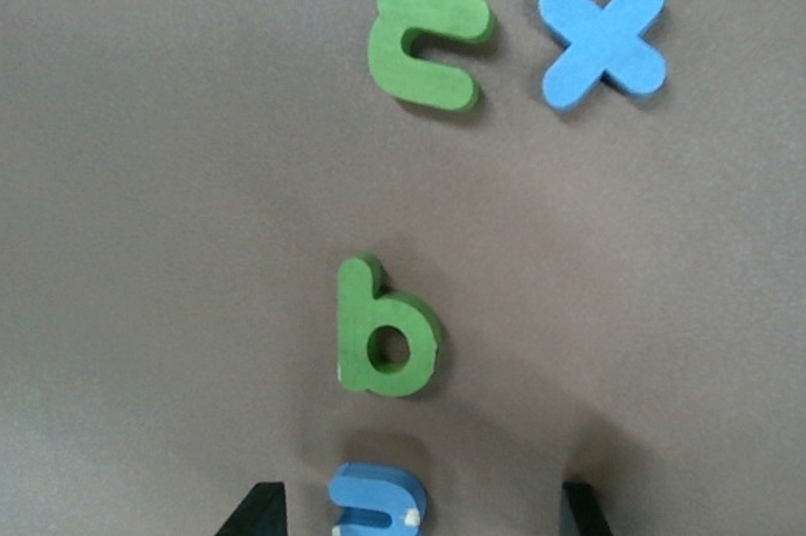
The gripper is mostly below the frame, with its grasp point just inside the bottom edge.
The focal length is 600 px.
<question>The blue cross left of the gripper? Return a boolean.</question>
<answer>False</answer>
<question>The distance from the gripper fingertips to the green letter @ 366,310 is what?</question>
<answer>6.6 cm</answer>
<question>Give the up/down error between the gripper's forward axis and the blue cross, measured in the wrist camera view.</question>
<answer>11.8 cm up</answer>
